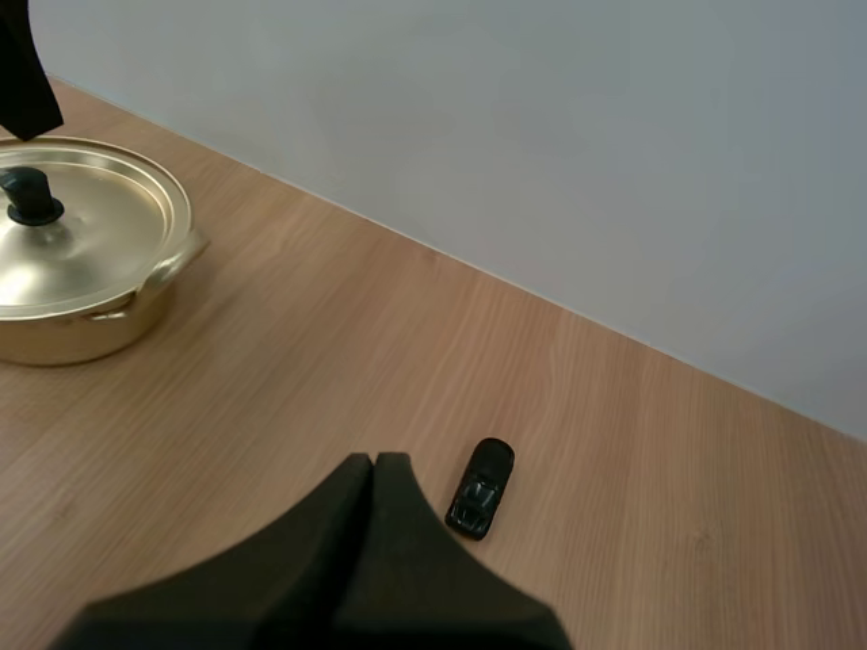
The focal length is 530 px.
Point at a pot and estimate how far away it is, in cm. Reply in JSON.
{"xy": [68, 264], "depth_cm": 29.4}
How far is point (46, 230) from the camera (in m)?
0.30
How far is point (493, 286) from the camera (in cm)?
47.3
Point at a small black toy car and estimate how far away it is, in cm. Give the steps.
Pixel: (480, 504)
Edges: (462, 534), (502, 440)
Span in pixels = √((502 - 462)² + (534 - 440)²) = 102 px
Real span ≈ 6.5 cm
Distance from the camera = focal length × real span / span in pixels = 530 × 6.5 / 102 = 33.8 cm
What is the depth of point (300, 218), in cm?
47.1
